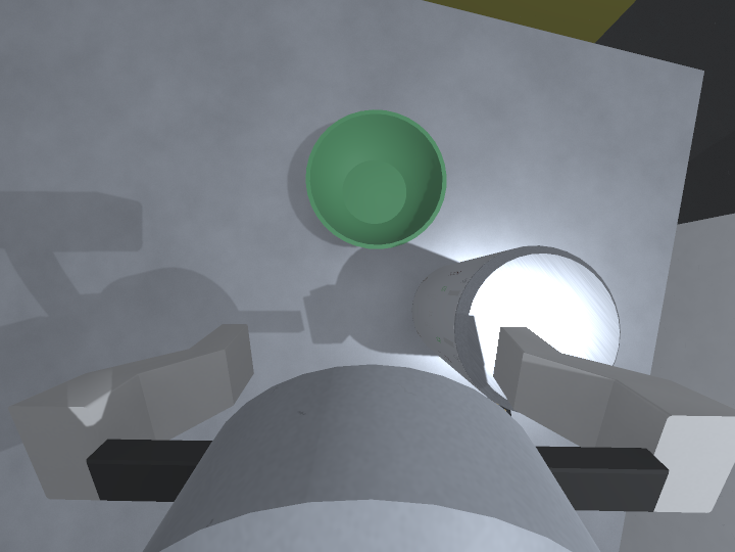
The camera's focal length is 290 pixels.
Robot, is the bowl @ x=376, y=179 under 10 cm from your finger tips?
no
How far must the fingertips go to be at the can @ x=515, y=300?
6.5 cm
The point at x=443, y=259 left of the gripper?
no
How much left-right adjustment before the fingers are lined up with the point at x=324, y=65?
left by 4.1 cm
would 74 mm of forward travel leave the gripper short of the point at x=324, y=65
yes
